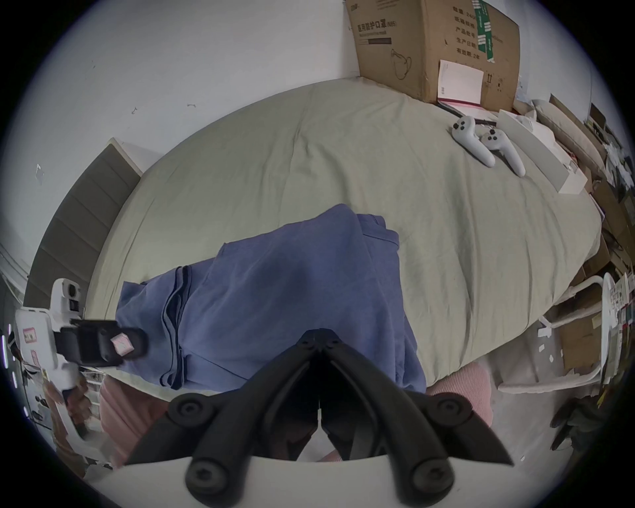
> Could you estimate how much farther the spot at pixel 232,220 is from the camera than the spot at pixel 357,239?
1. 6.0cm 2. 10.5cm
2.
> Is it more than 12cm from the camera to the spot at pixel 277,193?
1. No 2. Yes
2.
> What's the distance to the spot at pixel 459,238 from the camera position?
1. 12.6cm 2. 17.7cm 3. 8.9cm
2.
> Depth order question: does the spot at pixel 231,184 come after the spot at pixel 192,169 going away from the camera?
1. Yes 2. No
2.
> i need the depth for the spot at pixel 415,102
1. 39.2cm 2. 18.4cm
1.
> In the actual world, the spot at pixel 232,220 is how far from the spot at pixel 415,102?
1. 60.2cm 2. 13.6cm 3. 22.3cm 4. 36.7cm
1.
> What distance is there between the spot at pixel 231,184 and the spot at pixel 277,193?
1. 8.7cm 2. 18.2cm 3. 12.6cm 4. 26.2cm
3.
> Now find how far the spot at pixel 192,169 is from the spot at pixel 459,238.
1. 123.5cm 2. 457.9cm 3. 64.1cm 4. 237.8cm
3.
